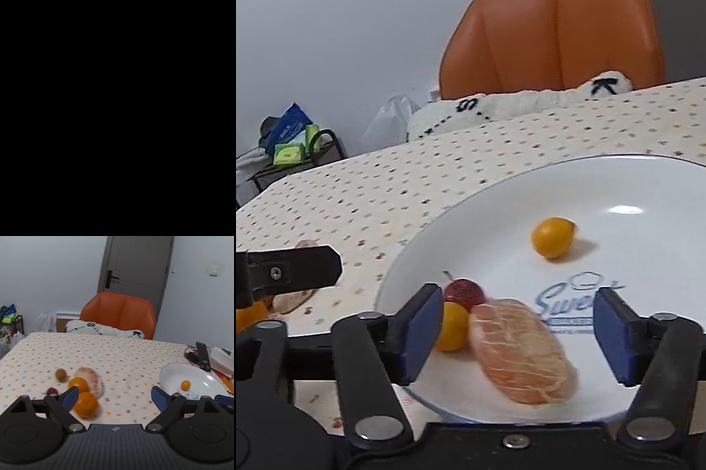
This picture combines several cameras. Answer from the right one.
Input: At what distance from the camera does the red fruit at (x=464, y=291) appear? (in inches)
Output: 9.7 inches.
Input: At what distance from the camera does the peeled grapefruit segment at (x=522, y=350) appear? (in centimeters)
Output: 19.8 centimeters.
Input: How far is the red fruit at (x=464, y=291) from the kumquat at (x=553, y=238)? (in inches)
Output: 2.5 inches.
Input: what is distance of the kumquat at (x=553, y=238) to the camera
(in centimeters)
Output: 27.4 centimeters.
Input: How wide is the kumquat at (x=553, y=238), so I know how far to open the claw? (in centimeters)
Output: 2.5 centimeters.
